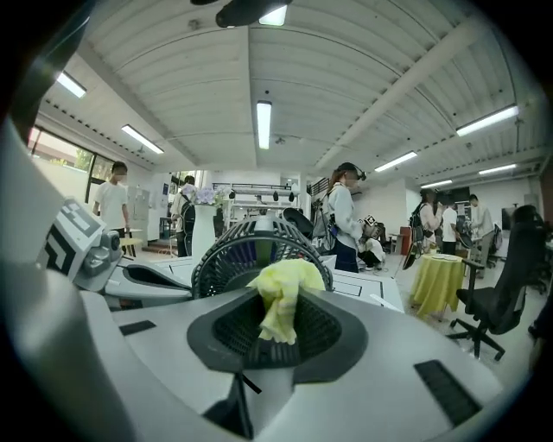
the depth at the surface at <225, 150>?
3.09 m
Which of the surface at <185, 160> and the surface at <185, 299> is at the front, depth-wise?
the surface at <185, 299>
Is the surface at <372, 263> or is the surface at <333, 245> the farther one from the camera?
the surface at <372, 263>
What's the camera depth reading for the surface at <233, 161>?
3.68 m
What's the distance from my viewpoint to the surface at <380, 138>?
2.13 m
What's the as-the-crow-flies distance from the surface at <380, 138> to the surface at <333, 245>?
2.92 m
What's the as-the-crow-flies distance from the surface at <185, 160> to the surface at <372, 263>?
5.79 m
